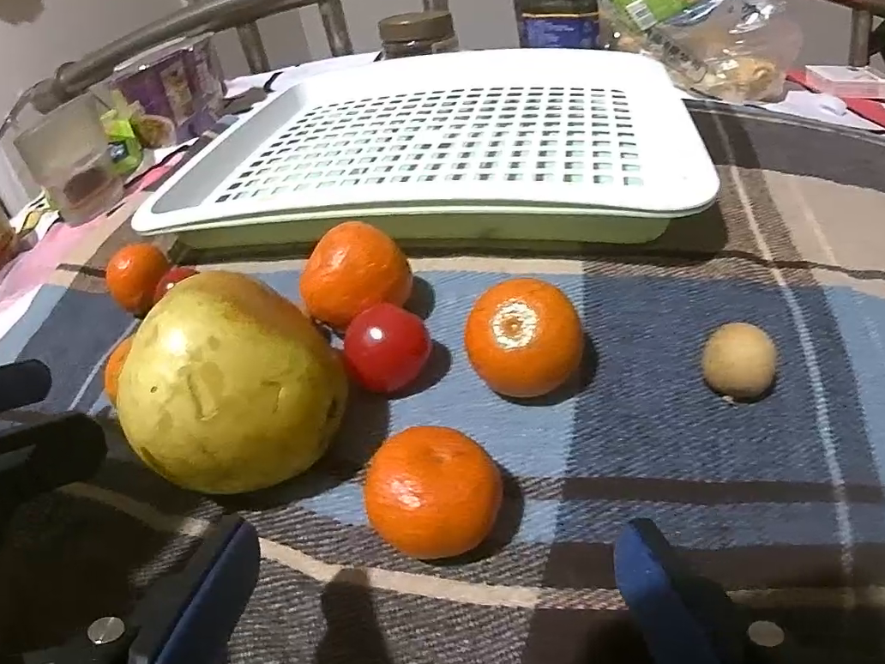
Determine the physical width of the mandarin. 1.5 inches
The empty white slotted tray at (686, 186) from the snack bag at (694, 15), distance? 10.6 inches
